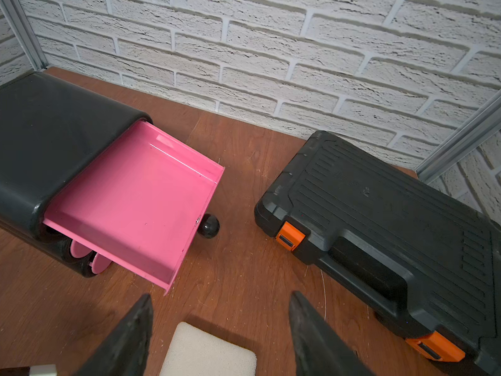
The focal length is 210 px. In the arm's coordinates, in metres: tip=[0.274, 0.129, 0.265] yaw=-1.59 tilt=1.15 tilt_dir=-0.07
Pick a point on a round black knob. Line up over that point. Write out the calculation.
Round black knob: pixel (208, 227)
Where the gripper would land: (203, 346)
Gap right in the image ≈ -0.004 m
Gap up in the image ≈ 0.108 m
Image right, in the arm's axes = (cos(yaw), sin(yaw)) = (cos(-1.59), sin(-1.59)) = (-0.019, -1.000)
Image up, in the arm's axes = (-sin(yaw), cos(yaw)) = (1.000, -0.019)
Move = gap right × image right + gap up × image up = -0.004 × (-0.019, -1.000) + 0.108 × (1.000, -0.019) = (0.108, 0.002) m
Goal = tip + move = (0.274, 0.129) + (0.108, 0.002) = (0.382, 0.131) m
Distance to move = √(0.108² + 0.002²) = 0.108 m
Lined up before the move (within 0.02 m)? 0.108 ≥ 0.02, so no
